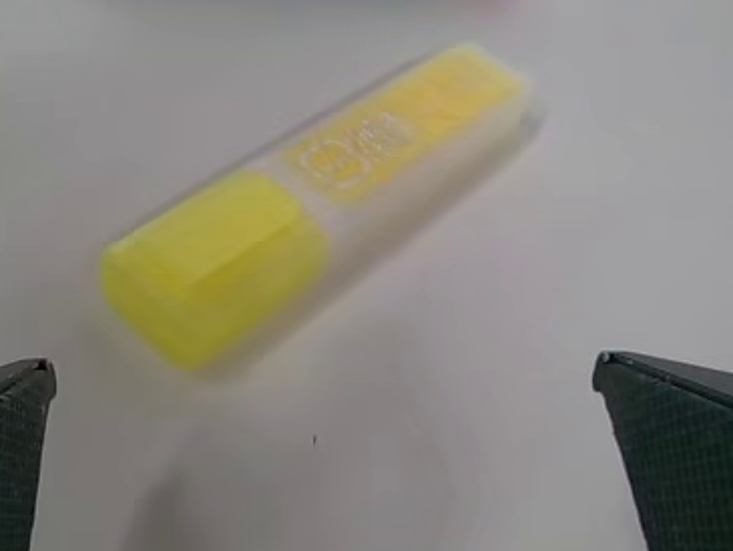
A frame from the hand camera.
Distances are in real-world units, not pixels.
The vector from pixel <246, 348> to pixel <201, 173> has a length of 41 millimetres.
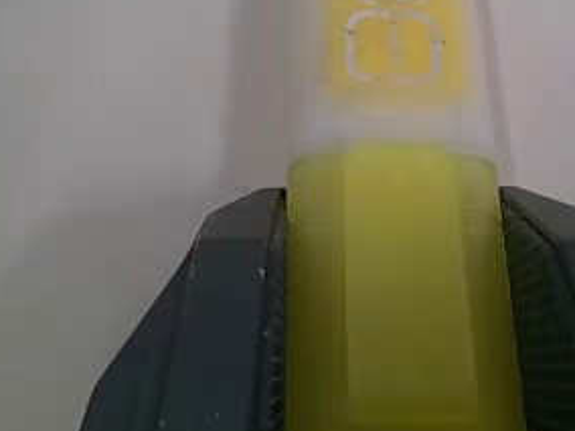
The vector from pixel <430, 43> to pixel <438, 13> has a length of 5 millimetres.
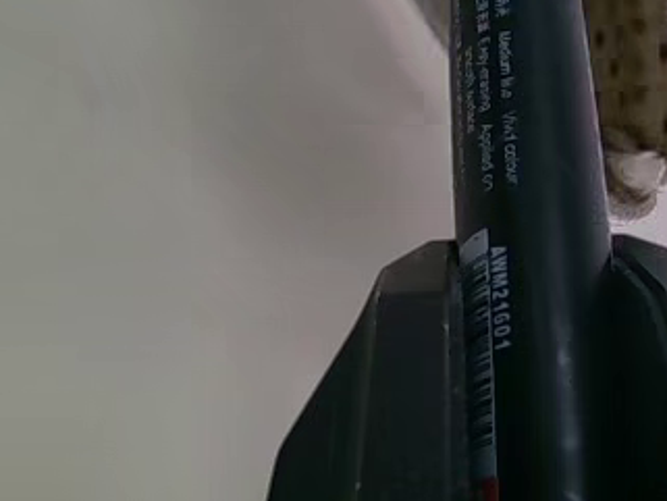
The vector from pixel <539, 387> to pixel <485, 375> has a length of 6 millimetres.
